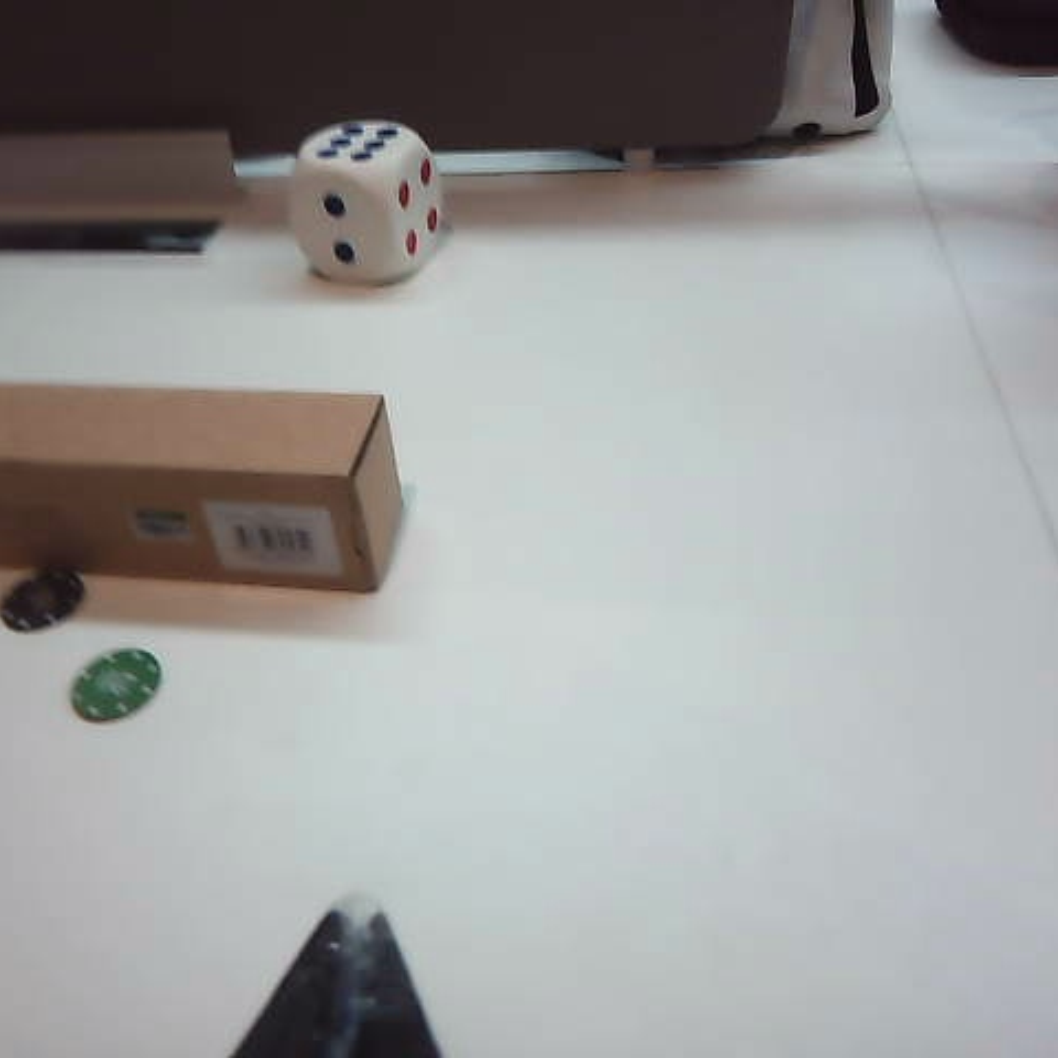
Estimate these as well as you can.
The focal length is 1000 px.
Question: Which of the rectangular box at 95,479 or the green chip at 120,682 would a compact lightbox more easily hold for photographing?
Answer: The green chip.

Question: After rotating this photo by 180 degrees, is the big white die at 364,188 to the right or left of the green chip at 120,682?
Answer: Left.

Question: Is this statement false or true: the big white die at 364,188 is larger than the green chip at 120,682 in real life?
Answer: True.

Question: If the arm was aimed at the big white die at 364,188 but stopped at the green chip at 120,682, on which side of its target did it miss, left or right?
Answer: Left.

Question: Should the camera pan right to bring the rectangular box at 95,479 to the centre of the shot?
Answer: No.

